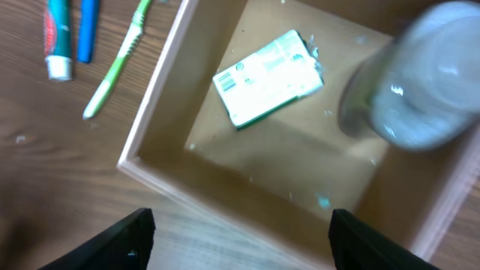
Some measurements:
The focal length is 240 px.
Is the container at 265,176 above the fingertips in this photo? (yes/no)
Yes.

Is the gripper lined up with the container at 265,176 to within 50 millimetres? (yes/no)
No.

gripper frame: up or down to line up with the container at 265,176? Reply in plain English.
Move down.

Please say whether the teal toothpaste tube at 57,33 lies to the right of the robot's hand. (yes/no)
No.

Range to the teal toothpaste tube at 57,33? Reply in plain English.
I'd estimate 266 millimetres.

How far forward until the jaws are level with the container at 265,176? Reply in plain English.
Around 134 millimetres forward.

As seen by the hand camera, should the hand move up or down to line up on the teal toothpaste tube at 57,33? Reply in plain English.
In the picture, up.

